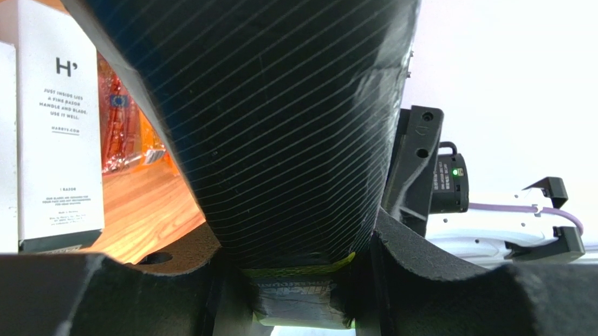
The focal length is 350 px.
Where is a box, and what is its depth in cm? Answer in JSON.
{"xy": [60, 183], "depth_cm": 23.8}
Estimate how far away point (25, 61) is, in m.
0.230
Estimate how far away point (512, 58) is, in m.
0.680
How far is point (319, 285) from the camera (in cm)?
9.6
